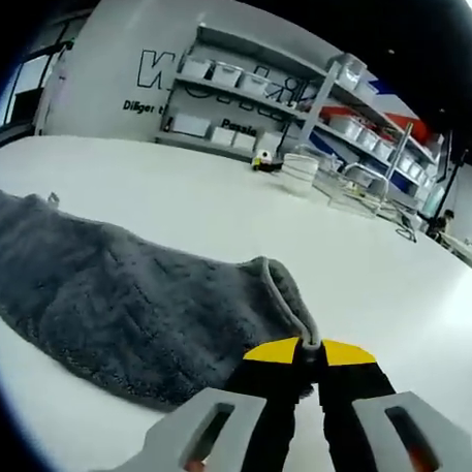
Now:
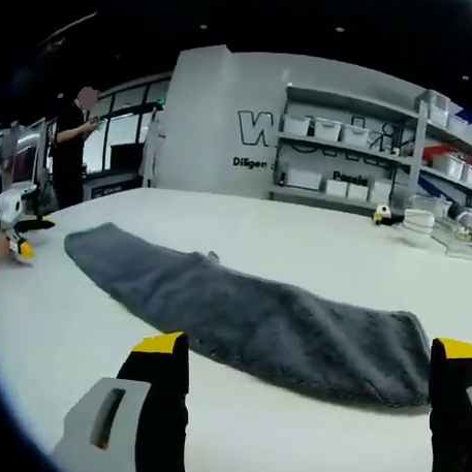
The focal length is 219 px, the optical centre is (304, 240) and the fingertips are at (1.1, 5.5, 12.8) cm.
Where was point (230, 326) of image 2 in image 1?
[34, 288]
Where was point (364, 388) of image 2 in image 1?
[175, 384]
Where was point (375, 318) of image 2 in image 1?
[215, 271]
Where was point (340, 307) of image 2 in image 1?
[168, 255]
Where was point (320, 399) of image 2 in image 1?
[123, 398]
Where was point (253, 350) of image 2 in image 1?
[48, 322]
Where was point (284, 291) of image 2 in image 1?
[101, 234]
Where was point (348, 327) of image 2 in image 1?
[173, 285]
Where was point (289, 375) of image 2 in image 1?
[81, 362]
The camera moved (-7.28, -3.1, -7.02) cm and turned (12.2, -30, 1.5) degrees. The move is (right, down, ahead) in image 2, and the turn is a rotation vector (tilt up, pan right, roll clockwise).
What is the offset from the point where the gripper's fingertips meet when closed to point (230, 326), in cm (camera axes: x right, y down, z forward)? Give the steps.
In image 1: (34, 288)
Lens distortion: too large to triangulate
Estimated depth ≈ 21.9 cm
Right of the camera ≈ -8.2 cm
Down from the camera ≈ 9.6 cm
From the fingertips = (right, down, depth) - fingertips = (-8.2, 9.6, 21.9) - (1.1, 5.5, 12.8) = (-9.3, 4.1, 9.1) cm
Between the fingers? no
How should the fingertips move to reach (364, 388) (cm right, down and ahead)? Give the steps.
In image 1: (175, 384)
Lens distortion: too large to triangulate
Estimated depth ≈ 15.9 cm
Right of the camera ≈ 5.4 cm
Down from the camera ≈ 13.4 cm
From the fingertips = (right, down, depth) - fingertips = (5.4, 13.4, 15.9) - (1.1, 5.5, 12.8) = (4.3, 7.9, 3.1) cm
Between the fingers? no
